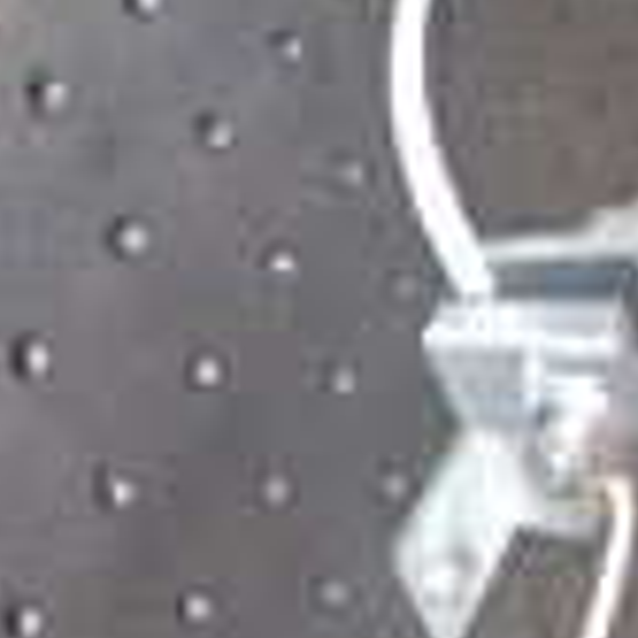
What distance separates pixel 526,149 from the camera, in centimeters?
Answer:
22.0cm
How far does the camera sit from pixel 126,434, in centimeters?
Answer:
14.4cm
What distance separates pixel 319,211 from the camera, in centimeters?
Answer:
17.3cm
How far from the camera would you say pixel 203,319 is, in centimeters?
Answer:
15.4cm
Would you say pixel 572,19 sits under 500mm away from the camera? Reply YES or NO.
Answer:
YES
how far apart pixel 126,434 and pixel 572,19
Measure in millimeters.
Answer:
171mm
